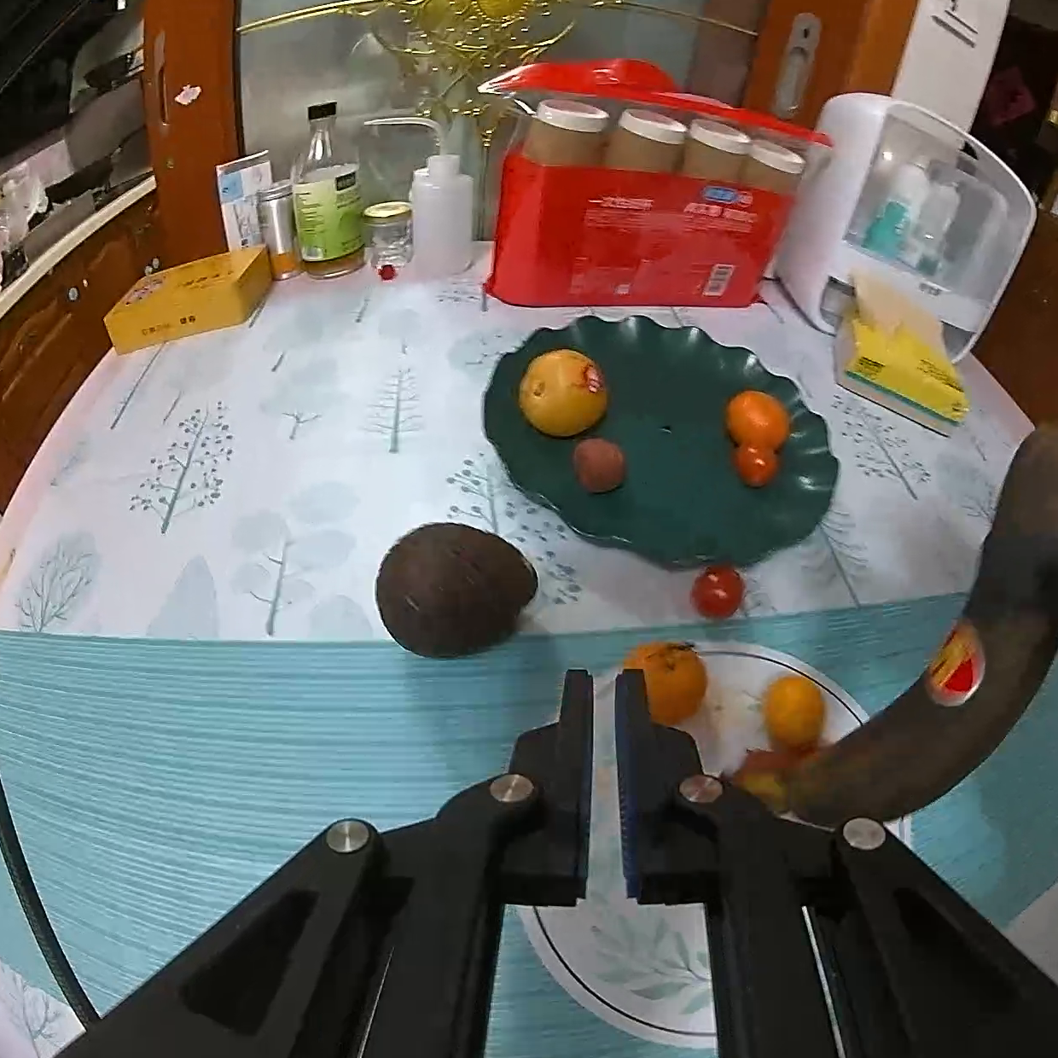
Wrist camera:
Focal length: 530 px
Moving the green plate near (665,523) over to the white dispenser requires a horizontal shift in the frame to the right.
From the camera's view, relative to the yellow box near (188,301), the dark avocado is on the right.
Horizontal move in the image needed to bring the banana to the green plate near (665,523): left.
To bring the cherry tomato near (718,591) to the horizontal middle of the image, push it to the left.
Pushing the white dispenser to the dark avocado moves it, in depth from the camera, closer
